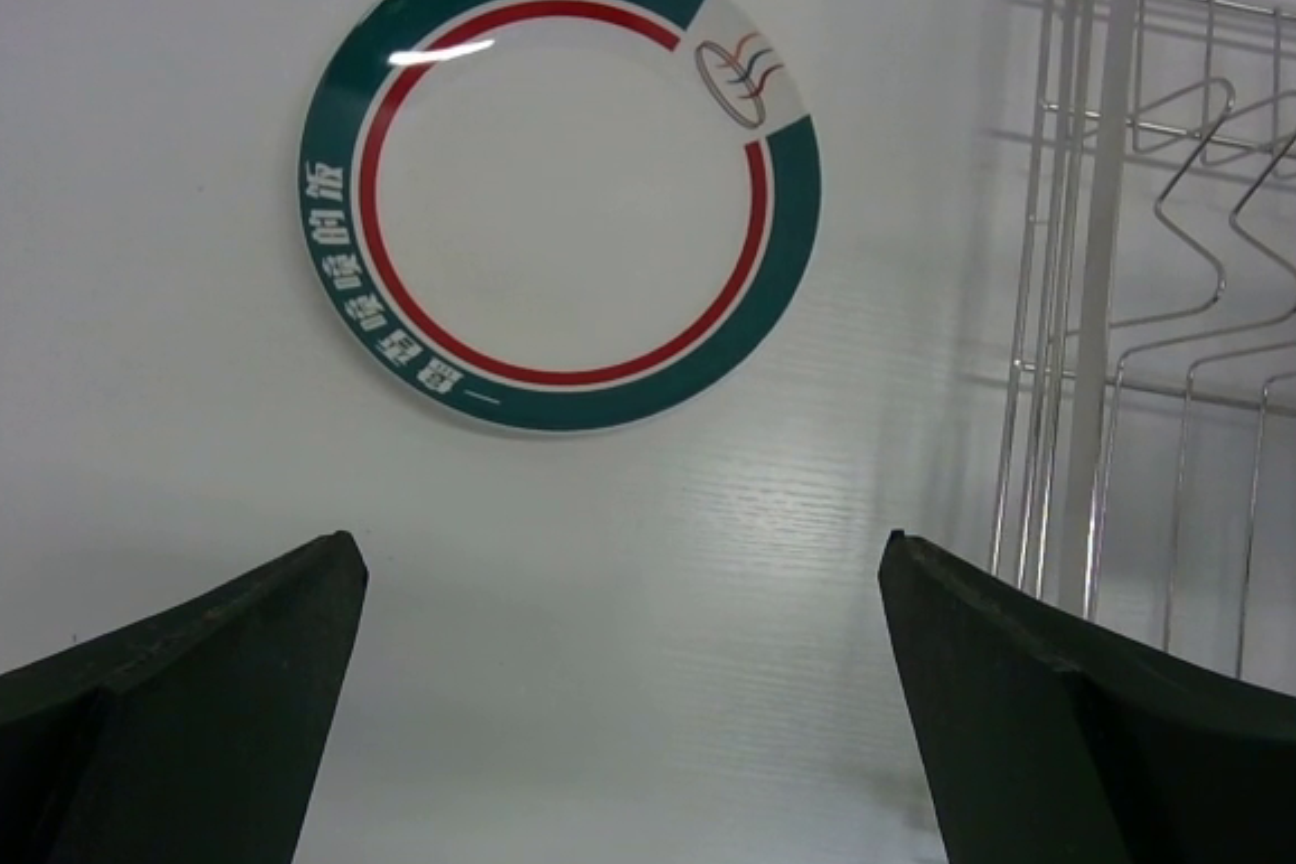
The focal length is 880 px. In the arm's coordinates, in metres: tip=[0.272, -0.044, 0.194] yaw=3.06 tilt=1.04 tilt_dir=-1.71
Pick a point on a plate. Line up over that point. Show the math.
Plate: pixel (562, 189)
Spot straight below the gripper: (591, 579)
Gap right in the picture: about -0.012 m
Gap up in the picture: about 0.152 m
Picture right, in the arm's axes = (cos(yaw), sin(yaw)) = (cos(3.06), sin(3.06)) = (-0.997, 0.082)
Picture up, in the arm's axes = (-sin(yaw), cos(yaw)) = (-0.082, -0.997)
Move = gap right * picture right + gap up * picture up = -0.012 * (-0.997, 0.082) + 0.152 * (-0.082, -0.997) = (0.000, -0.153) m
Goal = tip + move = (0.272, -0.044) + (0.000, -0.153) = (0.272, -0.197) m
Distance to move = sqrt(0.000^2 + (-0.153)^2) = 0.153 m
Lined up to begin with (within 0.02 m)? 0.153 >= 0.02, so no
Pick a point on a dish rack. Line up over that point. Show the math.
Dish rack: pixel (1178, 502)
Spot straight below the gripper: (591, 579)
Gap right in the picture: about 0.237 m
Gap up in the picture: about 0.028 m
Picture right, in the arm's axes = (cos(yaw), sin(yaw)) = (cos(3.06), sin(3.06)) = (-0.997, 0.082)
Picture up, in the arm's axes = (-sin(yaw), cos(yaw)) = (-0.082, -0.997)
Move = gap right * picture right + gap up * picture up = 0.237 * (-0.997, 0.082) + 0.028 * (-0.082, -0.997) = (-0.239, -0.008) m
Goal = tip + move = (0.272, -0.044) + (-0.239, -0.008) = (0.033, -0.052) m
Distance to move = sqrt((-0.239)^2 + (-0.008)^2) = 0.239 m
Lined up to begin with (within 0.02 m)? 0.239 >= 0.02, so no
